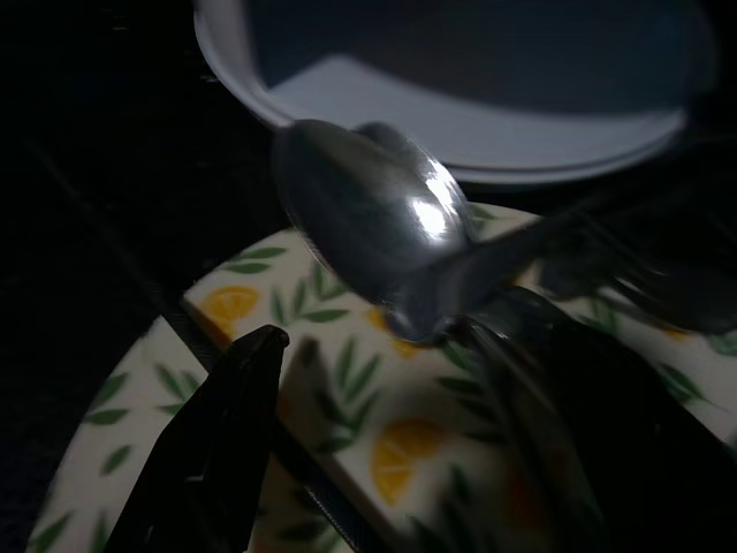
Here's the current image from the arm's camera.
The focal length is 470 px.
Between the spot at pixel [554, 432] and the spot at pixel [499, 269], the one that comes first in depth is the spot at pixel [554, 432].
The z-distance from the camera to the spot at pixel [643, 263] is 14.2 centimetres.
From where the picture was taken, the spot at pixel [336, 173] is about 13.9 centimetres away.
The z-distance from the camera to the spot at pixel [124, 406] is 12.3 centimetres.
